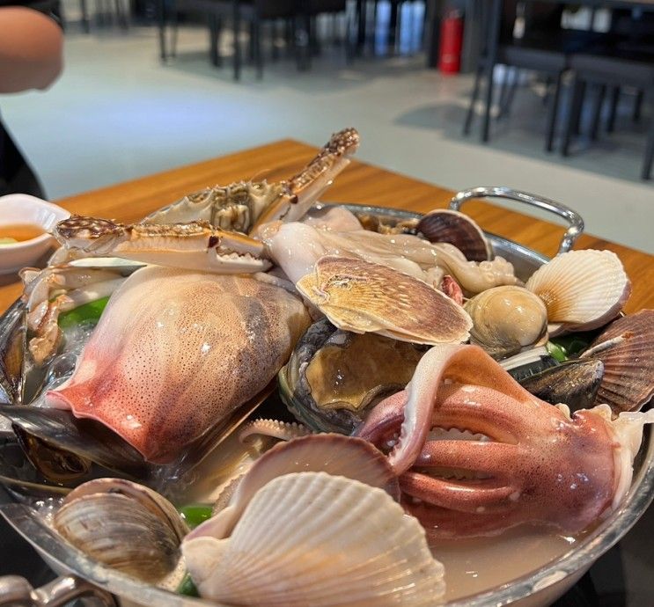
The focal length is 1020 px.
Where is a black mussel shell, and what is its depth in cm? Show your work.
Position in the image: (568, 383)
Edge pixels: (523, 387), (601, 380)
Size in the image = sqrt((601 - 523)^2 + (387 - 380)^2) = 78 px
Real size ≈ 4.2 cm
Distance = focal length * real size / size in the image = 1020 * 4.2 / 78 = 54.9 cm
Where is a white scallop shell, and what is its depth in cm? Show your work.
Position in the image: (582, 288)
Edge pixels: (530, 290), (630, 285)
Size in the image = sqrt((630 - 530)^2 + (290 - 285)^2) = 100 px
Real size ≈ 6.2 cm
Distance = focal length * real size / size in the image = 1020 * 6.2 / 100 = 63.2 cm
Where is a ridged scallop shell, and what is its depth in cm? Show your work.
Position in the image: (298, 462)
Edge pixels: (191, 532), (378, 449)
Size in the image = sqrt((378 - 191)^2 + (532 - 449)^2) = 205 px
Real size ≈ 9.2 cm
Distance = focal length * real size / size in the image = 1020 * 9.2 / 205 = 45.8 cm
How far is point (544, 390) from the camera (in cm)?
54.5
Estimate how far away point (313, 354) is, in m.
0.541
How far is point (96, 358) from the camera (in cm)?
54.0
